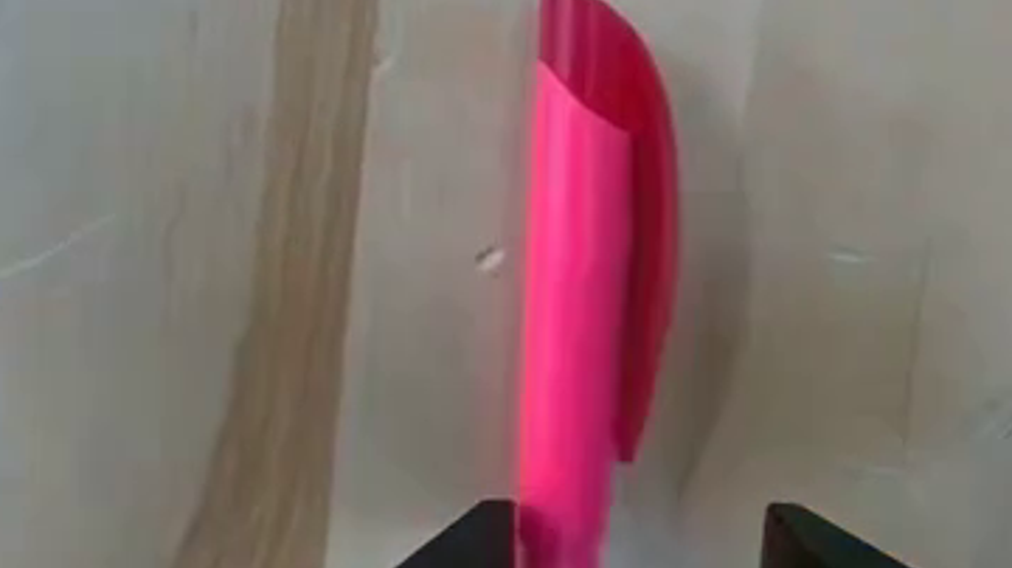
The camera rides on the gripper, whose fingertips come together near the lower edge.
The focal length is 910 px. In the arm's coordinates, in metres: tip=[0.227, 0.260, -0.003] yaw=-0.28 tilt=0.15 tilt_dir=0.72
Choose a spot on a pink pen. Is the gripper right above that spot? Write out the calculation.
Pink pen: at (605, 153)
Going straight down, the gripper lands at: (644, 524)
Offset right in the image ≈ -0.006 m
Offset up in the image ≈ 0.046 m
Image right, in the arm's axes = (cos(yaw), sin(yaw)) = (cos(-0.28), sin(-0.28)) = (0.961, -0.276)
Image up, in the arm's axes = (-sin(yaw), cos(yaw)) = (0.276, 0.961)
Move = offset right × image right + offset up × image up = -0.006 × (0.961, -0.276) + 0.046 × (0.276, 0.961) = (0.007, 0.046) m
Goal = tip + move = (0.227, 0.260) + (0.007, 0.046) = (0.234, 0.306) m
Length of the move = √(0.007² + 0.046²) = 0.047 m
Lined up (within 0.02 m)? 0.047 ≥ 0.02, so no
